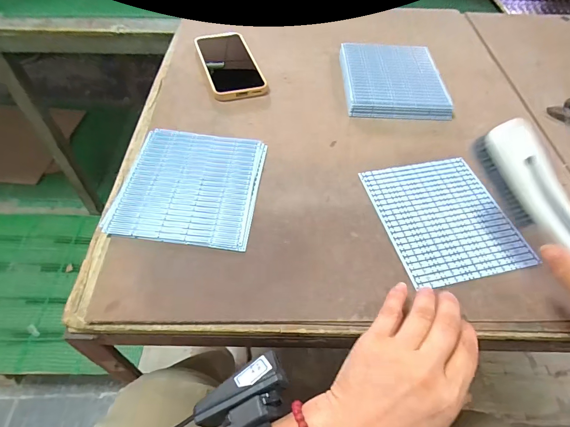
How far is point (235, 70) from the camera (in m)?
0.529
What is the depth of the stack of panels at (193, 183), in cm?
39.1
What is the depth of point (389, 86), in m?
0.515
